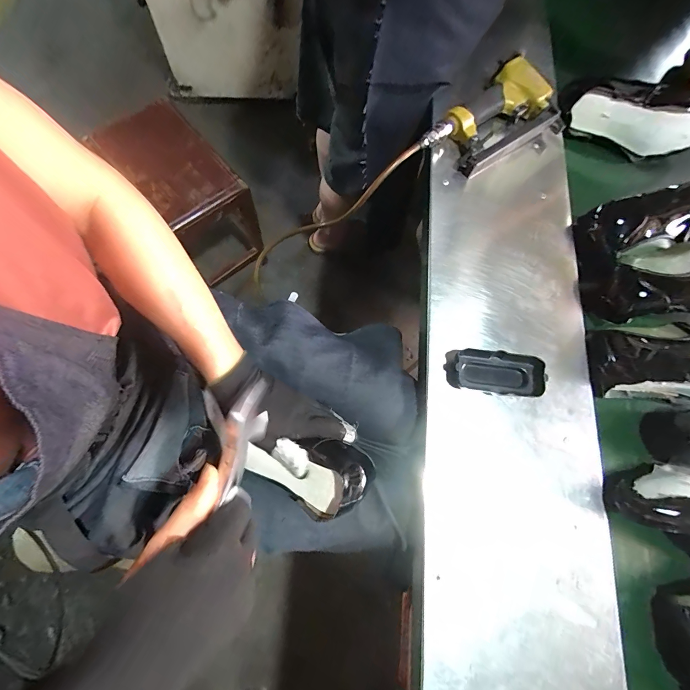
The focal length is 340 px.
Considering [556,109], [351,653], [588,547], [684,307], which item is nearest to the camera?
[588,547]

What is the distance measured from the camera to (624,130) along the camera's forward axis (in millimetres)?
601

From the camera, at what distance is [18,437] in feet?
0.862

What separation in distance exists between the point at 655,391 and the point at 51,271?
697mm

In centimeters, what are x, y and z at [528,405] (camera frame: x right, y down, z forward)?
(23.5, 7.8, 44.2)

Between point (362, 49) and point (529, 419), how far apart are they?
603 millimetres

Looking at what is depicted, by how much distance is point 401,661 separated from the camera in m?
0.906

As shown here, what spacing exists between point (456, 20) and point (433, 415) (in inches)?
21.28

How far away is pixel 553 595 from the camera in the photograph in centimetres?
38.8

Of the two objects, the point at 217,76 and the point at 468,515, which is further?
the point at 217,76

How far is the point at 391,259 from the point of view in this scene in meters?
1.071

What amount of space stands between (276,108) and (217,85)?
0.804ft

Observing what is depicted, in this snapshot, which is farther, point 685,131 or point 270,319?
point 685,131

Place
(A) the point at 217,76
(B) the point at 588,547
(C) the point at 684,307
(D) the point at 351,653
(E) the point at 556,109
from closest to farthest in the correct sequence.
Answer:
(B) the point at 588,547
(C) the point at 684,307
(E) the point at 556,109
(D) the point at 351,653
(A) the point at 217,76

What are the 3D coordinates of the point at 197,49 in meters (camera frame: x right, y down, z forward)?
(-0.526, -1.053, 1.231)

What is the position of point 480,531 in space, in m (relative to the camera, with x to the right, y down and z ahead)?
(0.164, 0.226, 0.418)

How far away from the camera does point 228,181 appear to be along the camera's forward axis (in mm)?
845

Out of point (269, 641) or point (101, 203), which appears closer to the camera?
point (101, 203)

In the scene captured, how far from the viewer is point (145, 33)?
160.4 cm

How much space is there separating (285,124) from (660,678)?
1649 mm

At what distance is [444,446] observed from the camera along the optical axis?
1.470 ft

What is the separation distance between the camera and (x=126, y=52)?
5.445ft

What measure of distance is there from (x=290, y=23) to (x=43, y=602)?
182.1 cm
